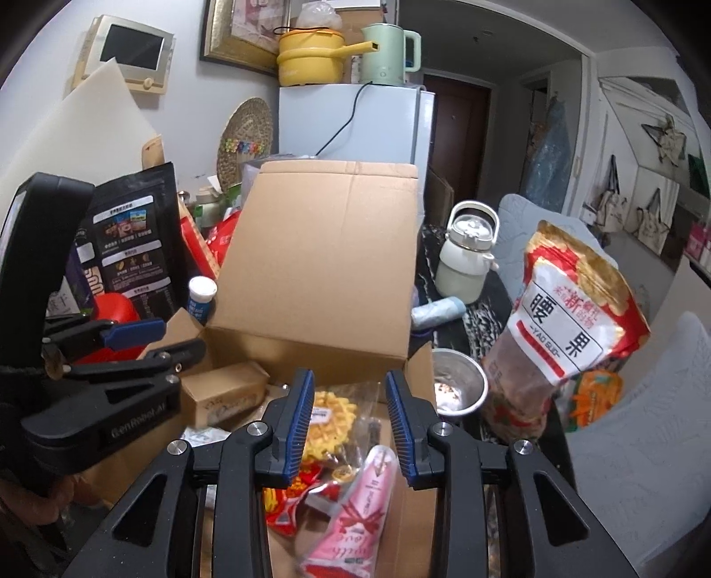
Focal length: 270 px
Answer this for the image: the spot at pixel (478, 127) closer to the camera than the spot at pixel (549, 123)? No
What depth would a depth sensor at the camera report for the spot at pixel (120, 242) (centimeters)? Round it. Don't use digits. Twenty-three centimetres
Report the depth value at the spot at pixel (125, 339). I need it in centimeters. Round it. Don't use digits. Fourteen centimetres
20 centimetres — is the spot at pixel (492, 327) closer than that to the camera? No
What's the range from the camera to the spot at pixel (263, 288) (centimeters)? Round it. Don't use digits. Thirty centimetres
